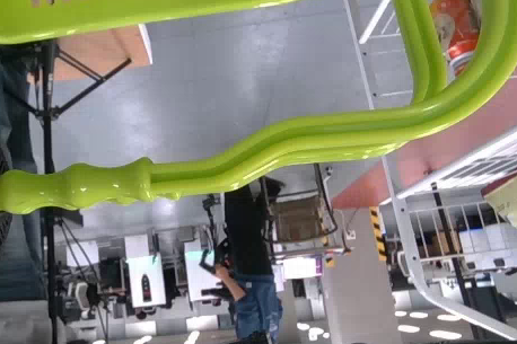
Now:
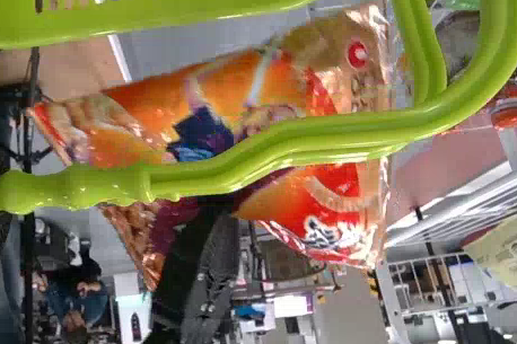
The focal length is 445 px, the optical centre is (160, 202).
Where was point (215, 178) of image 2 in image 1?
moved
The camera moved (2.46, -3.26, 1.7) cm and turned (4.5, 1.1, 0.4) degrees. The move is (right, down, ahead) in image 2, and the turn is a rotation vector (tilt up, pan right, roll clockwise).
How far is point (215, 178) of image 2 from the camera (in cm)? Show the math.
Match in image 1: it moved, so can't triangulate
Depth by eye ≈ 14.9 cm
